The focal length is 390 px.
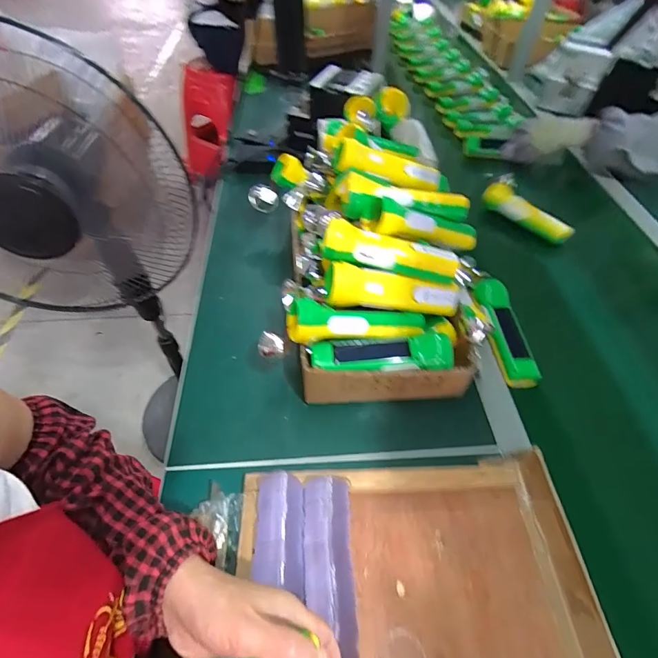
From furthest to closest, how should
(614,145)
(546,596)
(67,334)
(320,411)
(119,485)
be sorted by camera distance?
(67,334)
(614,145)
(320,411)
(546,596)
(119,485)

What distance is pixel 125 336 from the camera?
4.954 ft

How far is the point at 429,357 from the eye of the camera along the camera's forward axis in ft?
1.530

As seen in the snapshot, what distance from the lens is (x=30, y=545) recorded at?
0.213 m

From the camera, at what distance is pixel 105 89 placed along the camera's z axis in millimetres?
478

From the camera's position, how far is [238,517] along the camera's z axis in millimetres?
423

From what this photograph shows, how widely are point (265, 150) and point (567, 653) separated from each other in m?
0.931

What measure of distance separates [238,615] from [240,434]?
24.5cm

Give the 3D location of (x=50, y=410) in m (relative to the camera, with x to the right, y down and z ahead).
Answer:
(-0.249, 0.073, 0.351)

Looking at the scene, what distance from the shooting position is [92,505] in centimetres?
31.5

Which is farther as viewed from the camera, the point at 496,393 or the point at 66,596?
the point at 496,393

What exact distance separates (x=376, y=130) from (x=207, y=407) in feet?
1.712

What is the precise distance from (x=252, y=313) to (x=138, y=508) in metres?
0.331

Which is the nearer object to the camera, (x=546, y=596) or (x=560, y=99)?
(x=546, y=596)

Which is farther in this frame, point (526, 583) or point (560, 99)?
point (560, 99)

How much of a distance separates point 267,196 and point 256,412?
14.55 inches

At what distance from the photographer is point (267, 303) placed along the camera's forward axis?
618mm

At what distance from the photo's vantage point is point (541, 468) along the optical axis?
16.60 inches

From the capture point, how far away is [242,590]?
11.05 inches

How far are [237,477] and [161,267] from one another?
446 millimetres

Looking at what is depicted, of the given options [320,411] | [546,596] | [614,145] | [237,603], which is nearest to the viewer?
[237,603]

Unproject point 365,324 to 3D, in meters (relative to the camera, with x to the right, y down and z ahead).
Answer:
(0.042, -0.005, 0.457)

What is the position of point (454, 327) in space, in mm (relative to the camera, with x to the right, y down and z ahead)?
(164, -2, 516)
